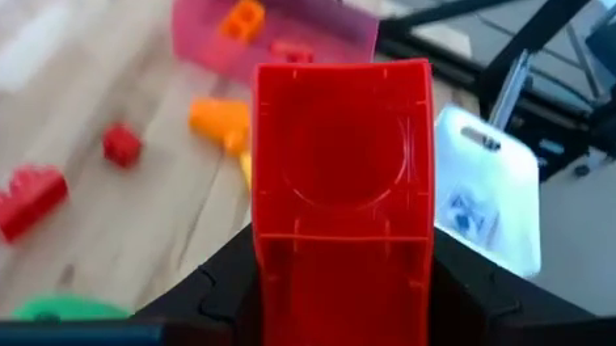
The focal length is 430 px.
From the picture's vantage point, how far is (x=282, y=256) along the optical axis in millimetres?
80

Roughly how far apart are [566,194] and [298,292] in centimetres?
239.6

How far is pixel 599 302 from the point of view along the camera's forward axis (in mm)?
1767

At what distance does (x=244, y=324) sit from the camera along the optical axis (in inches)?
2.70

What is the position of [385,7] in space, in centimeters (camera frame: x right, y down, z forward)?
(14.3, -30.5, 77.1)

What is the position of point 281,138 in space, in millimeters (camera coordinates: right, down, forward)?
(-5, -6, 77)

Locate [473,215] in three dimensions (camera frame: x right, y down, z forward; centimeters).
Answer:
(20.3, 5.2, 52.7)

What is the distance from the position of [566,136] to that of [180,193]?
0.678 meters

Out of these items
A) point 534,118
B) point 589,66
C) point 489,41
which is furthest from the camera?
point 589,66

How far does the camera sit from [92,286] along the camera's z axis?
0.351 metres

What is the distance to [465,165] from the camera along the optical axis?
575 mm

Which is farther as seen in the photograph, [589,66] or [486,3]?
[589,66]

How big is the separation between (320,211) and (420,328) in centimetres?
3.0

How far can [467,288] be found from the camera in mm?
68

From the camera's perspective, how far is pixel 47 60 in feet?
1.487

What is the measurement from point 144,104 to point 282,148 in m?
0.438

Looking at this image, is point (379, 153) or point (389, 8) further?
point (389, 8)

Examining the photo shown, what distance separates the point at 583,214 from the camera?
206.7 cm

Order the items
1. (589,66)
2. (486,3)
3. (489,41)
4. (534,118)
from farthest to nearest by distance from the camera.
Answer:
(589,66), (489,41), (534,118), (486,3)

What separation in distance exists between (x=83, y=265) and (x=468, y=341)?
365 mm

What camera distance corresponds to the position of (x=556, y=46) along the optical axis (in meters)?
3.002

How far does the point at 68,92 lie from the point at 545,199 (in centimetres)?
210.9

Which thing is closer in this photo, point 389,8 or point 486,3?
point 486,3
